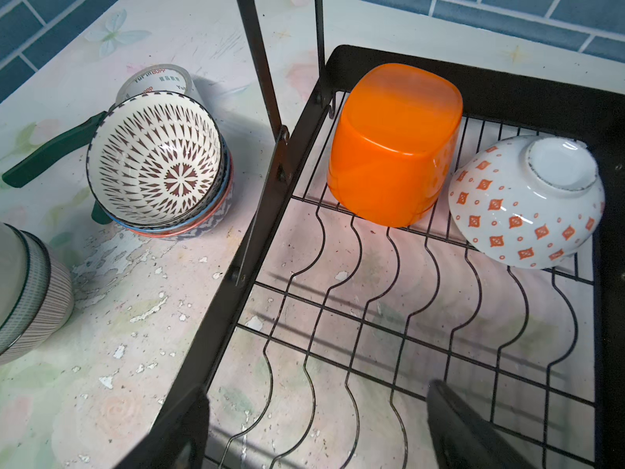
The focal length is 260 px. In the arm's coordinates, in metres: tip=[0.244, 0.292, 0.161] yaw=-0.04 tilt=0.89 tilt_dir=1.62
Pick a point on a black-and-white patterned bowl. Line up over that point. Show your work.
Black-and-white patterned bowl: at (156, 163)
Where the gripper would land: (329, 382)
Error right in the image ≈ -0.168 m
Error up in the image ≈ 0.188 m
Image right, in the arm's axes = (cos(yaw), sin(yaw)) = (cos(-0.04), sin(-0.04)) = (0.999, -0.040)
Image up, in the arm's axes = (-sin(yaw), cos(yaw)) = (0.040, 0.999)
Move = error right · image right + error up · image up = -0.168 · (0.999, -0.040) + 0.188 · (0.040, 0.999) = (-0.160, 0.195) m
Goal = tip + move = (0.244, 0.292) + (-0.160, 0.195) = (0.084, 0.487) m
Distance to move = √((-0.160)² + 0.195²) = 0.252 m
Lined up to begin with (within 0.02 m)? 0.252 ≥ 0.02, so no
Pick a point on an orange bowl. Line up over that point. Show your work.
Orange bowl: at (391, 149)
Where the gripper would land: (329, 382)
Error right in the image ≈ 0.052 m
Error up in the image ≈ 0.144 m
Image right, in the arm's axes = (cos(yaw), sin(yaw)) = (cos(-0.04), sin(-0.04)) = (0.999, -0.040)
Image up, in the arm's axes = (-sin(yaw), cos(yaw)) = (0.040, 0.999)
Move = error right · image right + error up · image up = 0.052 · (0.999, -0.040) + 0.144 · (0.040, 0.999) = (0.058, 0.142) m
Goal = tip + move = (0.244, 0.292) + (0.058, 0.142) = (0.302, 0.434) m
Distance to move = √(0.058² + 0.142²) = 0.153 m
Lined up to begin with (within 0.02 m)? 0.153 ≥ 0.02, so no
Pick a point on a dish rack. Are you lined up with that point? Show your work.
Dish rack: at (623, 122)
Where the gripper would land: (329, 382)
Error right in the image ≈ 0.272 m
Error up in the image ≈ 0.200 m
Image right, in the arm's axes = (cos(yaw), sin(yaw)) = (cos(-0.04), sin(-0.04)) = (0.999, -0.040)
Image up, in the arm's axes = (-sin(yaw), cos(yaw)) = (0.040, 0.999)
Move = error right · image right + error up · image up = 0.272 · (0.999, -0.040) + 0.200 · (0.040, 0.999) = (0.280, 0.189) m
Goal = tip + move = (0.244, 0.292) + (0.280, 0.189) = (0.524, 0.481) m
Distance to move = √(0.280² + 0.189²) = 0.338 m
Lined up (within 0.02 m)? 0.338 ≥ 0.02, so no
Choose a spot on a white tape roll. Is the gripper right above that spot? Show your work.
White tape roll: at (160, 81)
Where the gripper would land: (329, 382)
Error right in the image ≈ -0.207 m
Error up in the image ≈ 0.330 m
Image right, in the arm's axes = (cos(yaw), sin(yaw)) = (cos(-0.04), sin(-0.04)) = (0.999, -0.040)
Image up, in the arm's axes = (-sin(yaw), cos(yaw)) = (0.040, 0.999)
Move = error right · image right + error up · image up = -0.207 · (0.999, -0.040) + 0.330 · (0.040, 0.999) = (-0.194, 0.338) m
Goal = tip + move = (0.244, 0.292) + (-0.194, 0.338) = (0.050, 0.630) m
Distance to move = √((-0.194)² + 0.338²) = 0.390 m
Lined up (within 0.02 m)? 0.390 ≥ 0.02, so no
